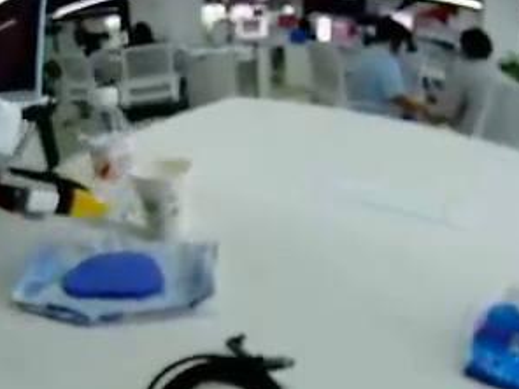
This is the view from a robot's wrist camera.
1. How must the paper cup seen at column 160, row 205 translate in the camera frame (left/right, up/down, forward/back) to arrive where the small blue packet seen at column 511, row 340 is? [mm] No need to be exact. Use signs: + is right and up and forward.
(327, -133, -182)
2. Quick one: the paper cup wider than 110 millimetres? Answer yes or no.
No.
